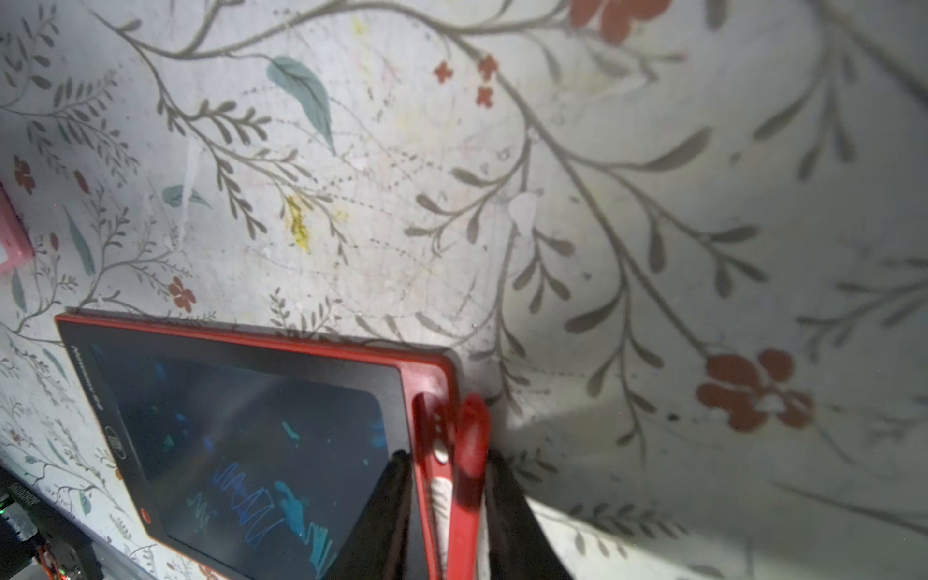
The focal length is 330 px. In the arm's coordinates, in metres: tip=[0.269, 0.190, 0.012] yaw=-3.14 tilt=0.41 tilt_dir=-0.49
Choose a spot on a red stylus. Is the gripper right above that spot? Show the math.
Red stylus: at (471, 438)
Where the gripper would land: (451, 470)
Error right in the picture ≈ 0.007 m
Error up in the picture ≈ 0.015 m
Picture right, in the arm's axes = (cos(yaw), sin(yaw)) = (cos(-3.14), sin(-3.14)) = (-1.000, -0.002)
Picture up, in the arm's axes = (-sin(yaw), cos(yaw)) = (0.002, -1.000)
Move = error right × picture right + error up × picture up = 0.007 × (-1.000, -0.002) + 0.015 × (0.002, -1.000) = (-0.007, -0.015) m
Target = tip + move = (0.269, 0.190) + (-0.007, -0.015) = (0.262, 0.175) m
Distance to move = √((-0.007)² + (-0.015)²) = 0.017 m
Lined up (within 0.02 m)? 0.017 < 0.02, so yes
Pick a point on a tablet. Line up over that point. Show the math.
Tablet: at (256, 429)
Where the gripper would land: (451, 470)
Error right in the picture ≈ -0.083 m
Error up in the picture ≈ -0.013 m, ignoring height (the point only appears above the landing spot because of the viewpoint)
Picture right, in the arm's axes = (cos(yaw), sin(yaw)) = (cos(-3.14), sin(-3.14)) = (-1.000, -0.002)
Picture up, in the arm's axes = (-sin(yaw), cos(yaw)) = (0.002, -1.000)
Move = error right × picture right + error up × picture up = -0.083 × (-1.000, -0.002) + (-0.013) × (0.002, -1.000) = (0.083, 0.013) m
Target = tip + move = (0.269, 0.190) + (0.083, 0.013) = (0.352, 0.203) m
Distance to move = √(0.083² + 0.013²) = 0.084 m
Lined up before the move (within 0.02 m)? 0.084 ≥ 0.02, so no
